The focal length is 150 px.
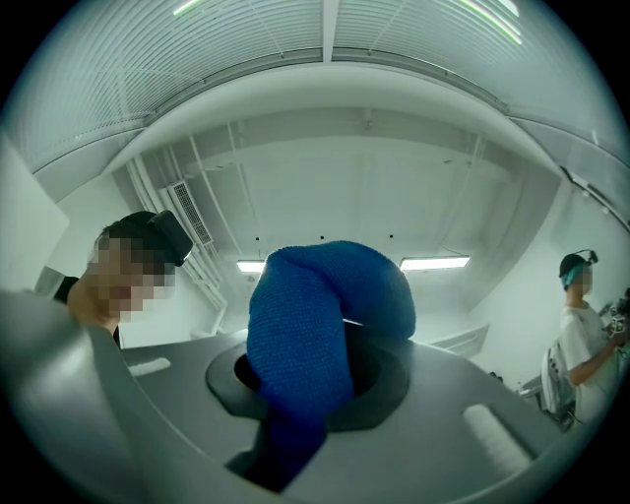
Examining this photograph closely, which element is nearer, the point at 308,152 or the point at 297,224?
the point at 308,152

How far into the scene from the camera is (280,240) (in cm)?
205.9

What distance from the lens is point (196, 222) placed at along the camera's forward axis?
4.706 ft

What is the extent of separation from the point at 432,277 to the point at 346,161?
2382 mm

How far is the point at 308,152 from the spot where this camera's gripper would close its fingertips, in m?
1.592

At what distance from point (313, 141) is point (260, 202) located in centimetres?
92.4

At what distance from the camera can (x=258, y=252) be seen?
88.06 inches

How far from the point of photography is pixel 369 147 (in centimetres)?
125.8

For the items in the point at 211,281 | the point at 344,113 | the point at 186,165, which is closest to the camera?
the point at 344,113

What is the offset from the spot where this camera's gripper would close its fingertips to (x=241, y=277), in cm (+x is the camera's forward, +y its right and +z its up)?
(225.5, -125.3, -45.7)

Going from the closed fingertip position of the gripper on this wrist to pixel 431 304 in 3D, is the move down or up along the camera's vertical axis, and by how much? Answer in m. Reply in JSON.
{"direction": "down", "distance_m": 0.927}

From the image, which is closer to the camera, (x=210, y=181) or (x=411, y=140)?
(x=411, y=140)

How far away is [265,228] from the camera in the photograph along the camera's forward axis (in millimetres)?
1945

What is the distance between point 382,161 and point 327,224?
0.968 meters

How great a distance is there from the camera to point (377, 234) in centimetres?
191.1

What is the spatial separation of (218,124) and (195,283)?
87.30 inches

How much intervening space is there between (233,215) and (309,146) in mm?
1297

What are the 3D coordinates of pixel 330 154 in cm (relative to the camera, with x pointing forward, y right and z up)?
(134.0, 14.9, 93.4)

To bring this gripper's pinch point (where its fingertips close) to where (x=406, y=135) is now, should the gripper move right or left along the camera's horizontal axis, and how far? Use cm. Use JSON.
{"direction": "right", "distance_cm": 91.3}

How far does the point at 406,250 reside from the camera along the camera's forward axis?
6.655 ft

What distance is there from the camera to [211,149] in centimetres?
128.6

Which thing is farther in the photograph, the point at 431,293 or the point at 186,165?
the point at 431,293

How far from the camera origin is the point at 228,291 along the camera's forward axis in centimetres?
234.4

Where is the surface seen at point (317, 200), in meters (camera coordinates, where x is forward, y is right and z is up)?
(1.669, 0.024, 0.544)

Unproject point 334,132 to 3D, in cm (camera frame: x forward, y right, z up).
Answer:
(120.5, 18.0, 109.9)

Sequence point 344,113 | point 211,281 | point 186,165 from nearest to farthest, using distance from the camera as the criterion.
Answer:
point 344,113 → point 186,165 → point 211,281

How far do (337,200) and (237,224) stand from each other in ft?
4.524
